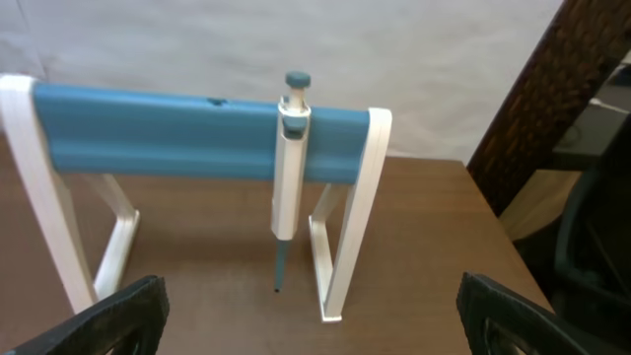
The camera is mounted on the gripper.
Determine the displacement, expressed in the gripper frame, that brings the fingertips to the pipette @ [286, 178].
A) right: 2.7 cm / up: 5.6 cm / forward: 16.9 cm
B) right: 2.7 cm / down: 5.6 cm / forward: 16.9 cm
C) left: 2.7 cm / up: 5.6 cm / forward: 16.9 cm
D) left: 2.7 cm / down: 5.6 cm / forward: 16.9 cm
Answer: D
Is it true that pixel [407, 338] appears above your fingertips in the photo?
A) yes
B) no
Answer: B
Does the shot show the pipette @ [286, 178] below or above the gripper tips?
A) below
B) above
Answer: B
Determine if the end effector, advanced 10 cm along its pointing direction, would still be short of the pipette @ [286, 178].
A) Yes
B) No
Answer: A
